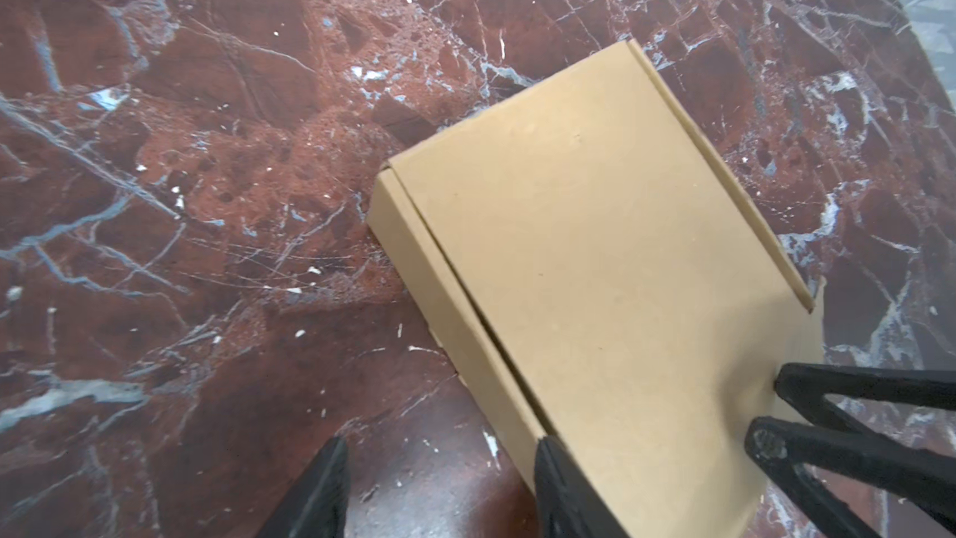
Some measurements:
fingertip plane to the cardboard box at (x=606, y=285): 6.2 centimeters
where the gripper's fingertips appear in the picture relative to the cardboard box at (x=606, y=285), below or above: below
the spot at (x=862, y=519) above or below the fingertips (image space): below
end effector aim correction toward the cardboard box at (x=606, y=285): right 6.4 centimeters and up 0.8 centimeters
